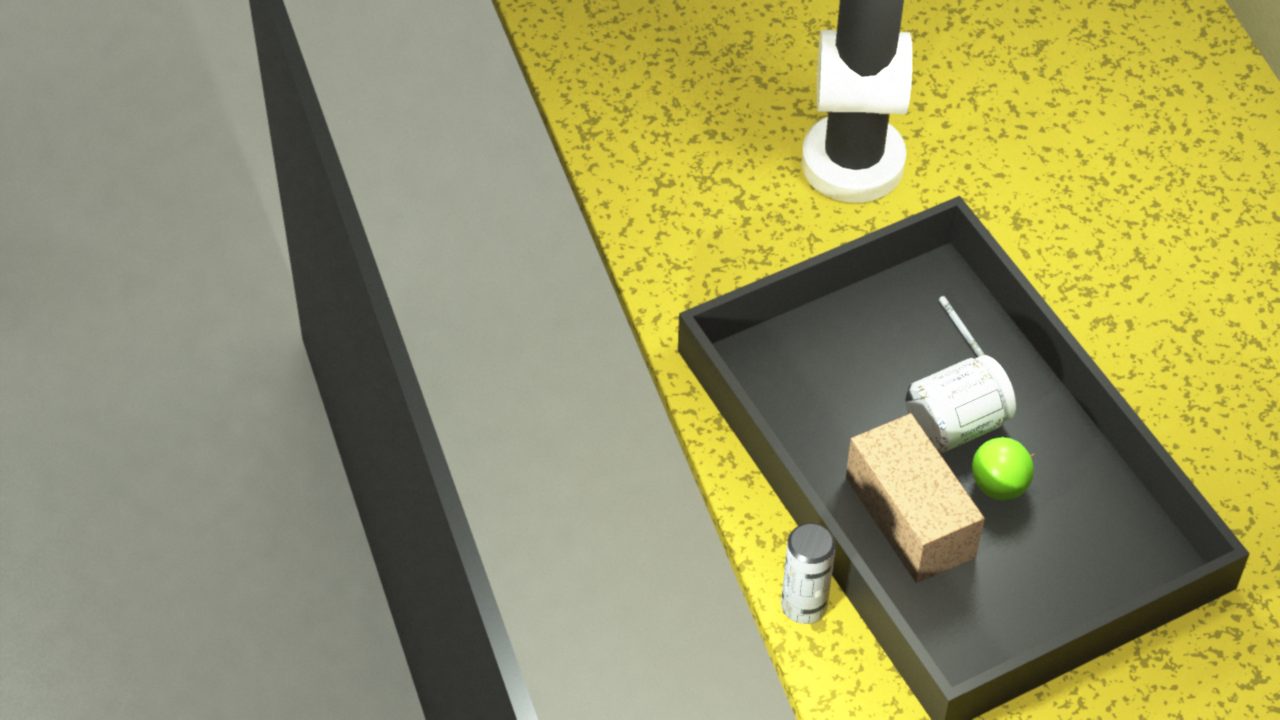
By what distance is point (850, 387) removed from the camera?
9.999 ft

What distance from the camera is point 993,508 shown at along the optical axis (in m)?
2.943

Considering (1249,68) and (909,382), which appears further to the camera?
(1249,68)

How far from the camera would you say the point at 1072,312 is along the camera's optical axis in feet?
10.253

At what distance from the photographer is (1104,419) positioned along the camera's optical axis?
9.815 feet

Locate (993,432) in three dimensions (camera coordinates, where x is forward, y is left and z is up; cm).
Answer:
(300.9, -42.2, -8.7)

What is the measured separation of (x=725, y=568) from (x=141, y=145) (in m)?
1.264

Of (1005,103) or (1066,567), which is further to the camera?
(1005,103)

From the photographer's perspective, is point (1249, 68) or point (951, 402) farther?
point (1249, 68)

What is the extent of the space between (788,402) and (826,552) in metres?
0.327

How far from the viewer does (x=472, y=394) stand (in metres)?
3.893

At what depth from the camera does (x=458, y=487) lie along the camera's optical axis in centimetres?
378.7

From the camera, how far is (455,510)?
267.8 cm

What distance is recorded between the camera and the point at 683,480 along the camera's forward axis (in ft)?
12.465

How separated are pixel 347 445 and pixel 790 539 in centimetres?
106.4

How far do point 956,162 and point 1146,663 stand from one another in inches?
30.09

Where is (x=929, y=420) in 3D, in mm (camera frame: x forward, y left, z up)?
(2948, -339, -71)
